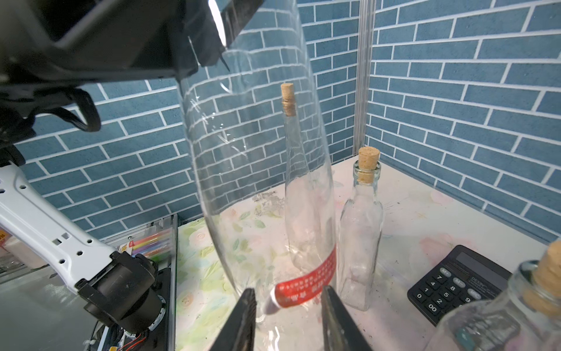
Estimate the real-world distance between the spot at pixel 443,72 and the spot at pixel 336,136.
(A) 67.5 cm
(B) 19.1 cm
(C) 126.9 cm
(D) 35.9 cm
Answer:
D
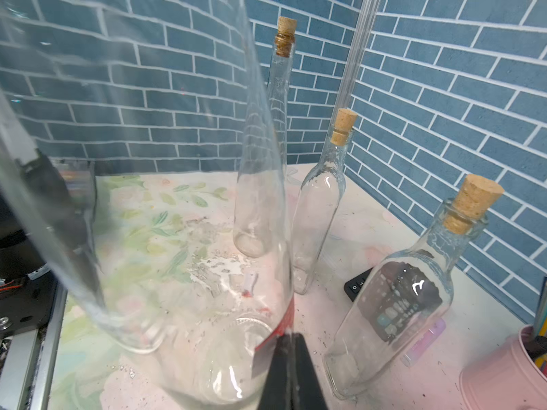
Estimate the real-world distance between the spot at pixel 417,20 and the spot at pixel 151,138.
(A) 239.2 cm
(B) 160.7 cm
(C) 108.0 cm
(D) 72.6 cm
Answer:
D
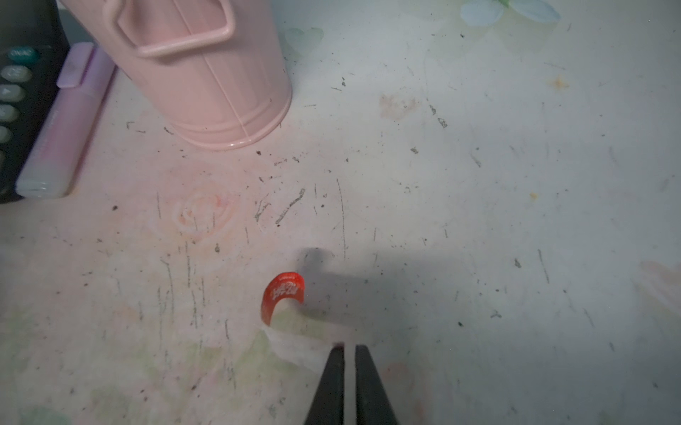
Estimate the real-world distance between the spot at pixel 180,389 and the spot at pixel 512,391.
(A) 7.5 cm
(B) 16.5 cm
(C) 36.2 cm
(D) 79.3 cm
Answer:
B
